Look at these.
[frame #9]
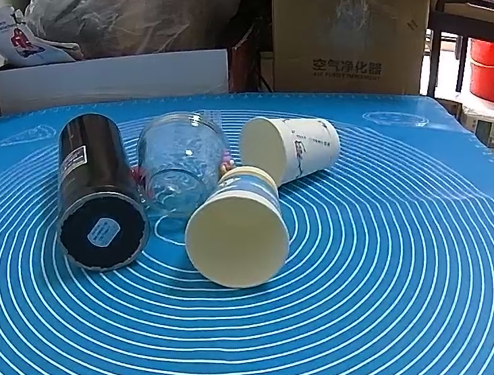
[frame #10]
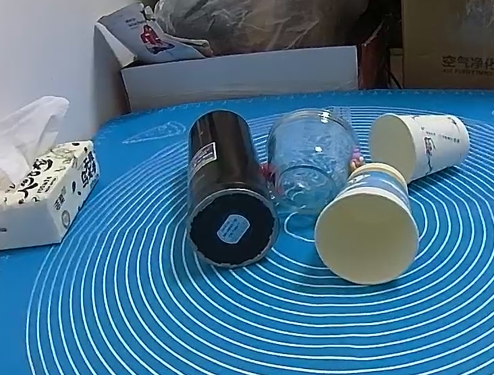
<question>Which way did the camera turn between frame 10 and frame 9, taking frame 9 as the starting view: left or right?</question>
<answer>left</answer>
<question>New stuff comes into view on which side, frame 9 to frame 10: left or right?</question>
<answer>left</answer>
